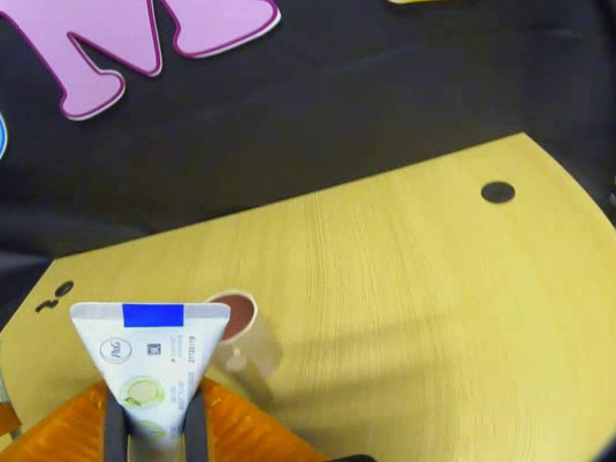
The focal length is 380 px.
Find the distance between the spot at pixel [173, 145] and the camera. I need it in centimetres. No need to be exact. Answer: about 53 centimetres
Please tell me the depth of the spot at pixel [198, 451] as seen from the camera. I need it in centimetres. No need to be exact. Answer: about 9 centimetres
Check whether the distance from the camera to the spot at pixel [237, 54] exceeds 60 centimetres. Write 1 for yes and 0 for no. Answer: 0
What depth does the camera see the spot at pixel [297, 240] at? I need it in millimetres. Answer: about 560 millimetres
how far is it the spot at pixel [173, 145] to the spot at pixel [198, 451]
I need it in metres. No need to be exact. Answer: about 0.52 metres
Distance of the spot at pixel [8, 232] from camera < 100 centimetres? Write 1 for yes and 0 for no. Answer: 1
